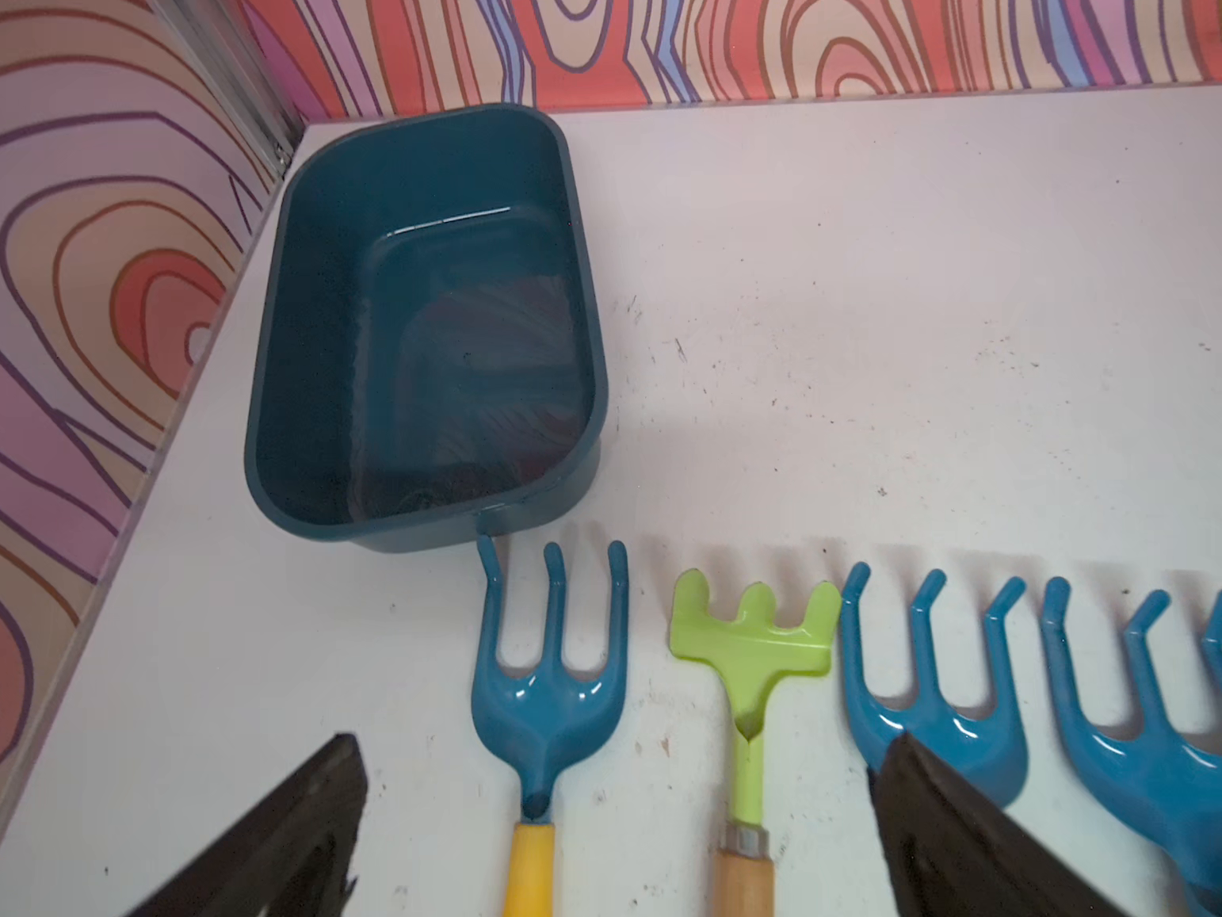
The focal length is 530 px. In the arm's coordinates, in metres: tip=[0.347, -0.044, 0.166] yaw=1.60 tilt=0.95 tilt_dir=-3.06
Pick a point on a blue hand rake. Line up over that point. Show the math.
Blue hand rake: pixel (547, 712)
Where the gripper would land: (645, 764)
Error right in the picture ~ -0.043 m
Error up in the picture ~ 0.020 m
Picture right, in the arm's axes = (cos(yaw), sin(yaw)) = (cos(1.60), sin(1.60)) = (-0.029, 1.000)
Picture up, in the arm's axes = (-sin(yaw), cos(yaw)) = (-1.000, -0.029)
Move = error right * picture right + error up * picture up = -0.043 * (-0.029, 1.000) + 0.020 * (-1.000, -0.029) = (-0.019, -0.044) m
Target = tip + move = (0.347, -0.044) + (-0.019, -0.044) = (0.328, -0.088) m
Distance to move = sqrt((-0.019)**2 + (-0.044)**2) = 0.048 m
Lined up to begin with (within 0.02 m)? 0.048 >= 0.02, so no
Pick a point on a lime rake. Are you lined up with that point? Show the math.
Lime rake: pixel (756, 650)
Where the gripper would land: (645, 764)
Error right in the picture ~ 0.052 m
Error up in the picture ~ 0.043 m
Picture right, in the arm's axes = (cos(yaw), sin(yaw)) = (cos(1.60), sin(1.60)) = (-0.029, 1.000)
Picture up, in the arm's axes = (-sin(yaw), cos(yaw)) = (-1.000, -0.029)
Move = error right * picture right + error up * picture up = 0.052 * (-0.029, 1.000) + 0.043 * (-1.000, -0.029) = (-0.045, 0.051) m
Target = tip + move = (0.347, -0.044) + (-0.045, 0.051) = (0.302, 0.007) m
Distance to move = sqrt((-0.045)**2 + 0.051**2) = 0.068 m
Lined up (within 0.02 m)? 0.068 >= 0.02, so no
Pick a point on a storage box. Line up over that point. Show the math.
Storage box: pixel (315, 329)
Where the gripper would land: (645, 764)
Error right in the picture ~ -0.181 m
Error up in the picture ~ 0.208 m
Picture right, in the arm's axes = (cos(yaw), sin(yaw)) = (cos(1.60), sin(1.60)) = (-0.029, 1.000)
Picture up, in the arm's axes = (-sin(yaw), cos(yaw)) = (-1.000, -0.029)
Move = error right * picture right + error up * picture up = -0.181 * (-0.029, 1.000) + 0.208 * (-1.000, -0.029) = (-0.203, -0.187) m
Target = tip + move = (0.347, -0.044) + (-0.203, -0.187) = (0.144, -0.231) m
Distance to move = sqrt((-0.203)**2 + (-0.187)**2) = 0.276 m
Lined up to begin with (within 0.02 m)? 0.276 >= 0.02, so no
